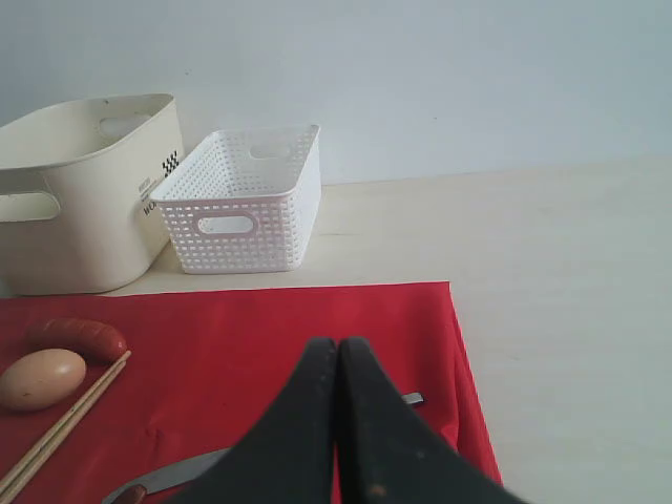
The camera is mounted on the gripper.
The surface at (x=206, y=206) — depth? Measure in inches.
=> 19.2 in
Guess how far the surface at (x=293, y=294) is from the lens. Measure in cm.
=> 47.1 cm
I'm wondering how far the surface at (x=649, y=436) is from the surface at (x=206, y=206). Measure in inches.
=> 15.2 in
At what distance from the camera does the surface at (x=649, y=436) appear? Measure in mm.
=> 323 mm
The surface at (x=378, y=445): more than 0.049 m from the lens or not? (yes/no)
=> yes
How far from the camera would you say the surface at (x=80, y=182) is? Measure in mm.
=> 459 mm
